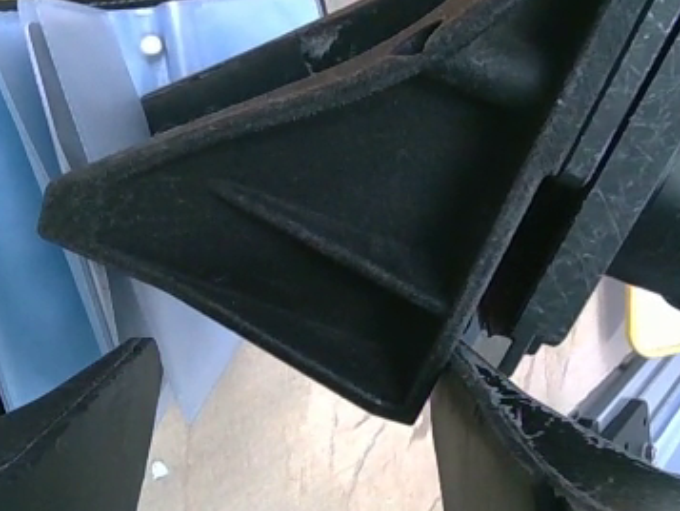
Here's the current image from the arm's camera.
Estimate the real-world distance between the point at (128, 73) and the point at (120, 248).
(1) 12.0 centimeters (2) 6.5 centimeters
2
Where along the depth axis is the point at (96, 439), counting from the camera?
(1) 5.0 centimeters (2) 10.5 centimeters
2
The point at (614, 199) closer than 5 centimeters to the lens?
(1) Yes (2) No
2
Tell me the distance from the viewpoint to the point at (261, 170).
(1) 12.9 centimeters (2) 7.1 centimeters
1
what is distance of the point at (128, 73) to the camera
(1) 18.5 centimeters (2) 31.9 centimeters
1
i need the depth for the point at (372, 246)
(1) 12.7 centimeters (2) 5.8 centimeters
1
